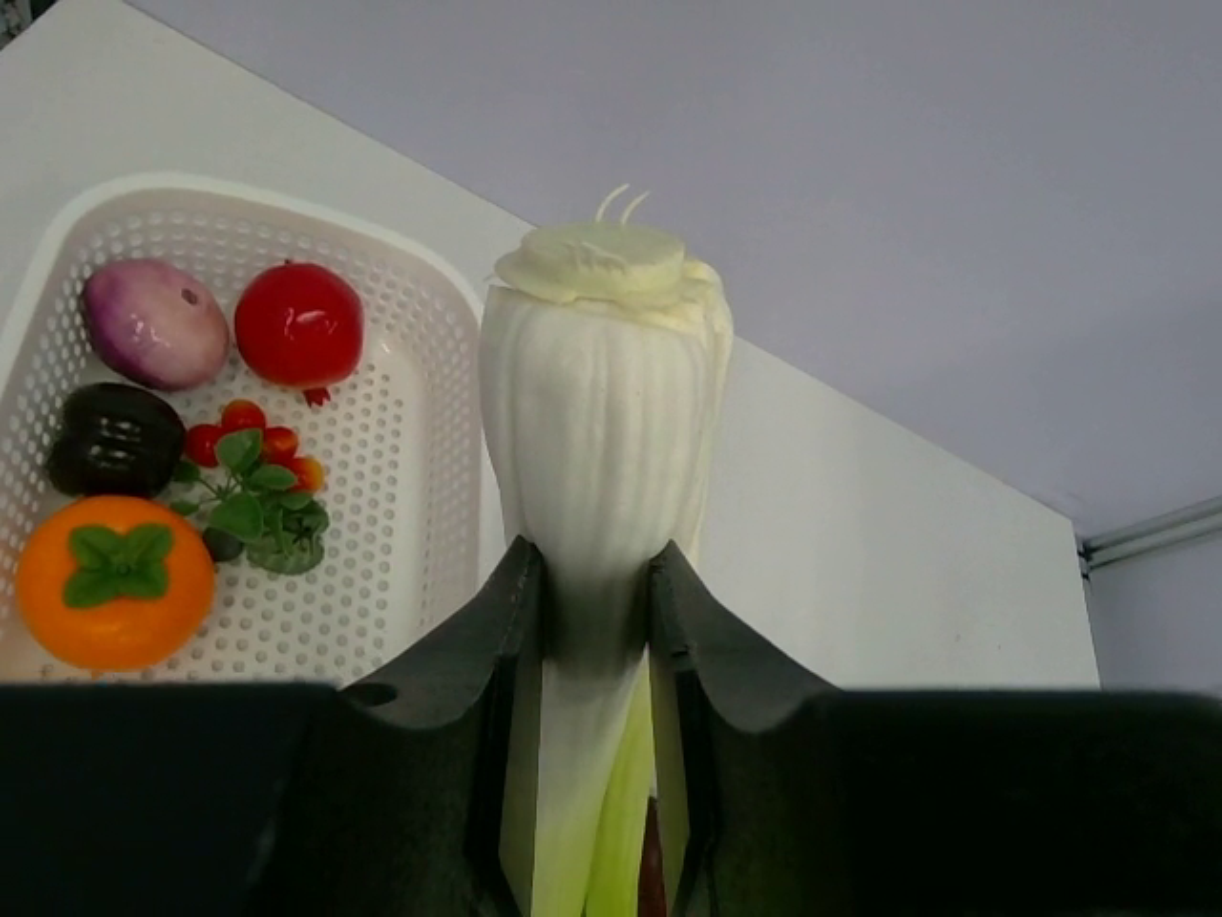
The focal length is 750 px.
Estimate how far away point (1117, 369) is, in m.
0.68
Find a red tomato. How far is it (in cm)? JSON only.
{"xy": [298, 323], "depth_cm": 43.6}
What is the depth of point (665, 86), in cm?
52.8
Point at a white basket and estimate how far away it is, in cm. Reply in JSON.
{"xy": [430, 476], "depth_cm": 49.3}
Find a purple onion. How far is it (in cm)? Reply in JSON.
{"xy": [153, 321], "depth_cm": 39.8}
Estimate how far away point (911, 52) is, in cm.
47.9
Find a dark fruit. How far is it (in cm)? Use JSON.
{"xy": [117, 436], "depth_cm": 37.5}
